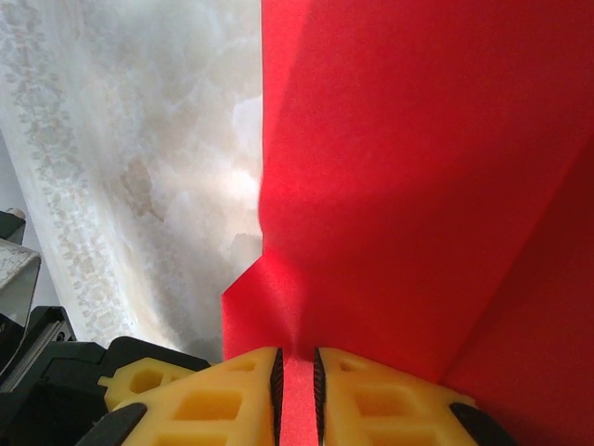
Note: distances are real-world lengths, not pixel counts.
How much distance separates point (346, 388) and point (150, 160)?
117 mm

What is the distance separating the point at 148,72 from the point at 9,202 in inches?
23.53

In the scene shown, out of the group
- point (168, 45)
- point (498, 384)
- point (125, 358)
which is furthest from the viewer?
point (125, 358)

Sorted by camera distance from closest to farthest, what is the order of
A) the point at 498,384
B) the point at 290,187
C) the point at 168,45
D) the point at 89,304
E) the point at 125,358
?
1. the point at 498,384
2. the point at 290,187
3. the point at 168,45
4. the point at 125,358
5. the point at 89,304

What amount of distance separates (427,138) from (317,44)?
0.028 meters

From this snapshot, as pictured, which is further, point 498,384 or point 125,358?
point 125,358

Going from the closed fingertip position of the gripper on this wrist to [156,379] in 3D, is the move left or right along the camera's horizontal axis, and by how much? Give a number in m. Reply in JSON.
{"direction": "left", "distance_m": 0.052}

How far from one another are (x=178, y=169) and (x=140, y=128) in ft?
0.100

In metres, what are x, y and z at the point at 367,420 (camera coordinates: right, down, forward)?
(0.011, 0.031, 0.059)

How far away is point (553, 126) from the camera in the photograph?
4.8cm

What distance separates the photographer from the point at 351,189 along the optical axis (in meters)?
0.073

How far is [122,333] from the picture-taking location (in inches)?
11.32

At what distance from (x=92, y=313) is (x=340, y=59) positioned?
40.4 cm

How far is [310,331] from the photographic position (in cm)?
9.2

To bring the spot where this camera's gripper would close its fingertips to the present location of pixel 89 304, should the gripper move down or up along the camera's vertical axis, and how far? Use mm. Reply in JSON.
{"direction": "down", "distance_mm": 45}

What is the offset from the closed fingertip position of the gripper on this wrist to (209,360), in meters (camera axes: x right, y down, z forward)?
(-0.040, 0.024, 0.068)

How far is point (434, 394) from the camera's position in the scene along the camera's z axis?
0.216 feet

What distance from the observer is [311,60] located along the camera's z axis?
0.071 m

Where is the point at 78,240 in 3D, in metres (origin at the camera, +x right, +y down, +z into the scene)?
(-0.190, 0.011, 0.315)

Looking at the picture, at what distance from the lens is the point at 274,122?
3.27 inches

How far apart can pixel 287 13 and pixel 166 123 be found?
0.069 metres

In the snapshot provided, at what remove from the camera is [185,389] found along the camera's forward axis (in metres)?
0.069

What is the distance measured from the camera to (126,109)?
0.148 meters

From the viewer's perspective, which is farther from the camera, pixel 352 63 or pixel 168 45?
pixel 168 45

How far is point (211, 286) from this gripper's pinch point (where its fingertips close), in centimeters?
5.6

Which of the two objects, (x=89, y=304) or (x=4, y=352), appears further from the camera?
(x=89, y=304)

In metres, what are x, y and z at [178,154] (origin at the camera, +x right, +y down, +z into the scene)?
(-0.041, -0.025, 0.125)
